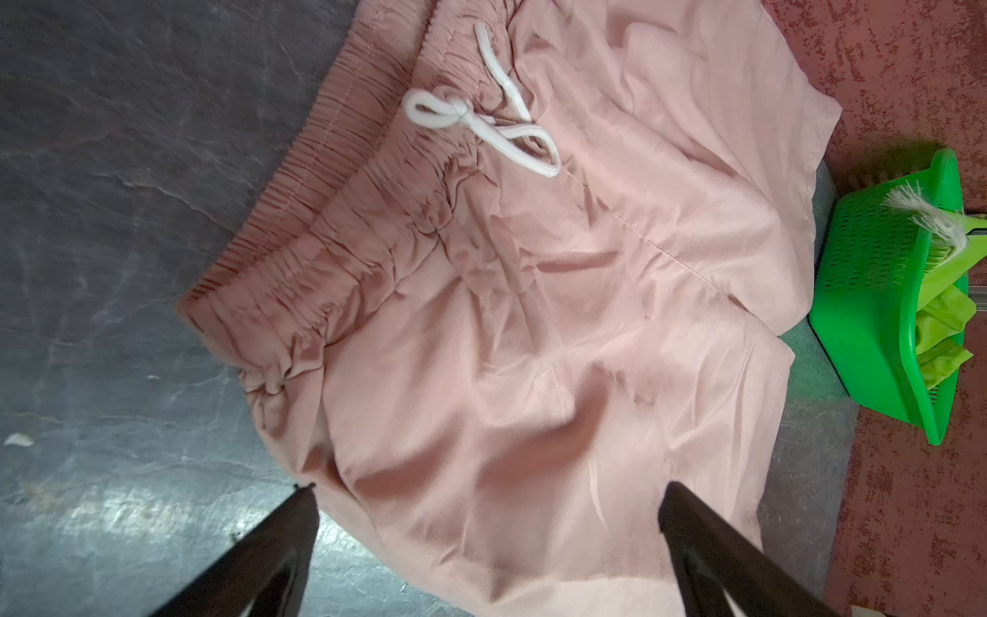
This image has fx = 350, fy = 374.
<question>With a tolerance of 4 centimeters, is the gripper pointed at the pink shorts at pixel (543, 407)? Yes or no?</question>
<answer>no</answer>
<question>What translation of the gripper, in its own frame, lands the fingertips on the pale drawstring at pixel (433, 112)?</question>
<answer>Left: 2.2 centimeters, then up: 9.1 centimeters, then forward: 11.0 centimeters.</answer>
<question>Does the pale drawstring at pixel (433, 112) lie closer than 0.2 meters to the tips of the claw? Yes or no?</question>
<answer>yes</answer>
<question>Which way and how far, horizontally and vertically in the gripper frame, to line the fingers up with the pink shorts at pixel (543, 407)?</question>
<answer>Right: 3.2 centimeters, then down: 4.8 centimeters.</answer>
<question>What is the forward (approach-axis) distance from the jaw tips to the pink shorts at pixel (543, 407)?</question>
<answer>Roughly 9.0 centimeters.</answer>
